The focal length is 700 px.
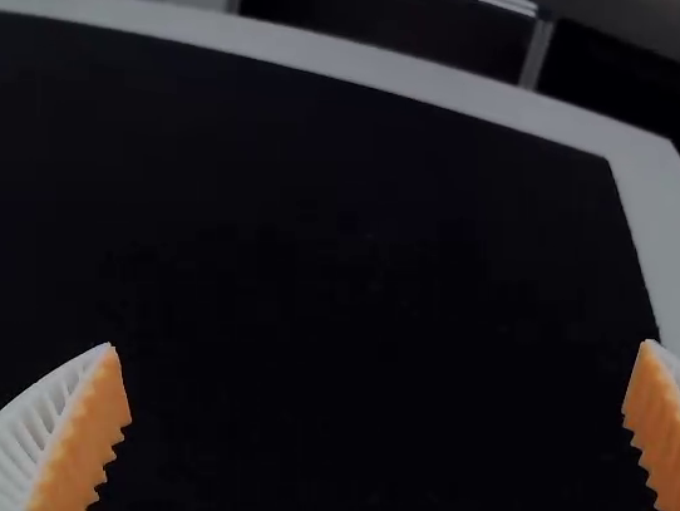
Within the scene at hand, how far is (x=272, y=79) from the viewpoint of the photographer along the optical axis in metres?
0.804

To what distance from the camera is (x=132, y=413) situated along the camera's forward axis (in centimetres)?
33.5

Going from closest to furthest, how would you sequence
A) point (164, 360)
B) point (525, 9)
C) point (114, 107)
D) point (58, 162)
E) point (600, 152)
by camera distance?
point (164, 360), point (58, 162), point (114, 107), point (600, 152), point (525, 9)

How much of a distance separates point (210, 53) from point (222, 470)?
0.652 metres

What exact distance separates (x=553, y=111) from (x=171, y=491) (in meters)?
0.868

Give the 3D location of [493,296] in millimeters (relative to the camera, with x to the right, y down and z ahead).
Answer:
(112, 30, 500)

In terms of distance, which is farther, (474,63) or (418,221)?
(474,63)

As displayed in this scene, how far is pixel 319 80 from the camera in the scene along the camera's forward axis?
83.0 centimetres

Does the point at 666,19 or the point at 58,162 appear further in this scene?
the point at 666,19

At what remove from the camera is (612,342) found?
480 millimetres

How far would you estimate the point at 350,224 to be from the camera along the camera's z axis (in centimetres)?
54.5

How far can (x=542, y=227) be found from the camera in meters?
0.616

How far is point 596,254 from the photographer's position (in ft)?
1.951

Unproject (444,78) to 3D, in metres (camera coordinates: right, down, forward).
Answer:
(0.154, -0.263, 0.995)

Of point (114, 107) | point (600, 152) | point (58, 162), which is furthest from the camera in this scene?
point (600, 152)

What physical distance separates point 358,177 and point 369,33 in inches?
42.59

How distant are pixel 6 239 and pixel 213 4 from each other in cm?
346.4

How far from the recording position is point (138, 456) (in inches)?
12.30

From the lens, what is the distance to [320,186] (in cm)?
59.1

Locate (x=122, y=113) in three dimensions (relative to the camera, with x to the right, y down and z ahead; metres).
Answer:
(-0.216, -0.139, 0.641)

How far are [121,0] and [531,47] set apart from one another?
93.4cm

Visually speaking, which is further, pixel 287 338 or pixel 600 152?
pixel 600 152

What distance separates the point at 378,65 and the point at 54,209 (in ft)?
2.006
